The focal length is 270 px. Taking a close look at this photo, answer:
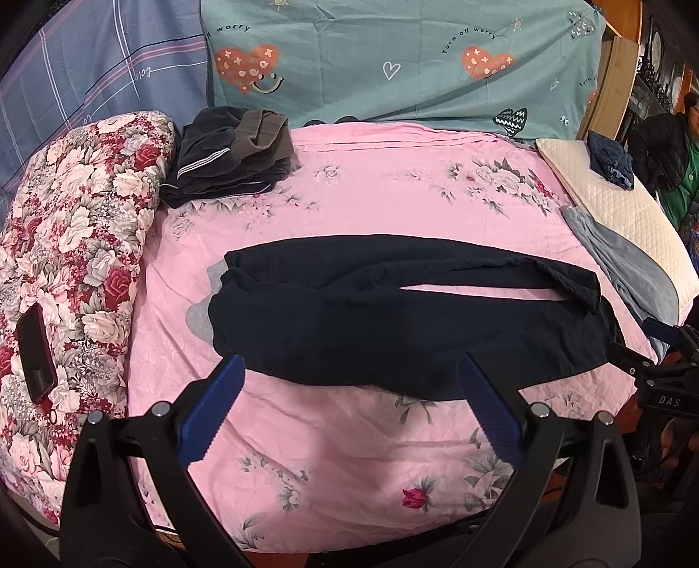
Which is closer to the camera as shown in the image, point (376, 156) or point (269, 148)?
point (269, 148)

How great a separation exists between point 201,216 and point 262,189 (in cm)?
13.2

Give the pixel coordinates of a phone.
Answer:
(35, 354)

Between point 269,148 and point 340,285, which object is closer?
point 340,285

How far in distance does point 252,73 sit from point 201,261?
0.445 metres

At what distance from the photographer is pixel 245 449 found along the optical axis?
0.246 meters

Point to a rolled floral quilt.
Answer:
(74, 245)

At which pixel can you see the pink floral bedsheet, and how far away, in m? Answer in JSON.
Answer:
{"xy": [350, 459], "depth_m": 0.245}

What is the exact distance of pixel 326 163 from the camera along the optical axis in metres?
0.533

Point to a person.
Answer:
(673, 153)

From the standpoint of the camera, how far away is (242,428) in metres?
0.261

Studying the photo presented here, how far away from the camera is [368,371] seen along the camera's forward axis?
0.955 feet

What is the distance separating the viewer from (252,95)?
510 mm

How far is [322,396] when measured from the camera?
291 mm

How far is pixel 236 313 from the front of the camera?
0.280 metres

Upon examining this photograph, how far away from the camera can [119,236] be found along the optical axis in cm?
31.5

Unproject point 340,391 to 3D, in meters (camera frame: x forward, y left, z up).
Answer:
(0.295, 0.010, -0.133)

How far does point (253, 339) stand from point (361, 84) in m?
0.603

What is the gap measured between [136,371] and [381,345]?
0.361 meters

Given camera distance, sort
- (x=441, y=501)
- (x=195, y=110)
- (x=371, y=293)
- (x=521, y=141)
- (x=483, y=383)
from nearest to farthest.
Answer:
(x=483, y=383) → (x=441, y=501) → (x=371, y=293) → (x=195, y=110) → (x=521, y=141)

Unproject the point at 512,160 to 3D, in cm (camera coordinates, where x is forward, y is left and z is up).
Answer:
(59.7, -45.3, 32.7)
